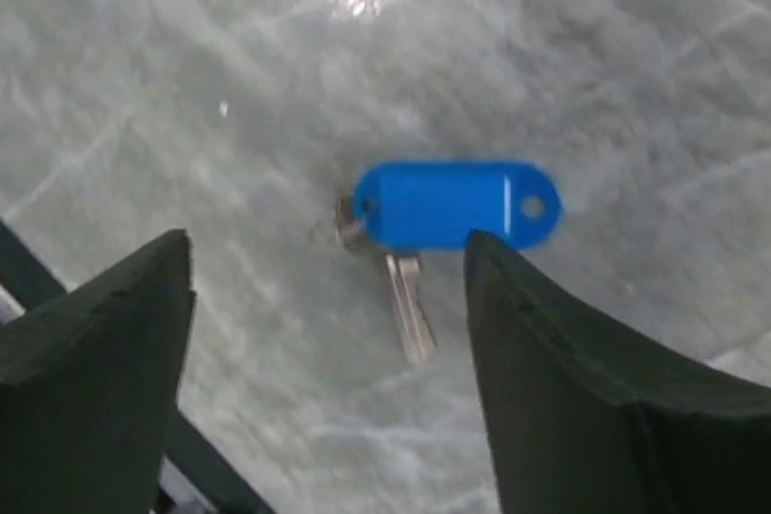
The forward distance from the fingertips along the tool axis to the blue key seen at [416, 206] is 22 mm.
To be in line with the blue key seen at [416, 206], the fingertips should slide 20 mm to the right.
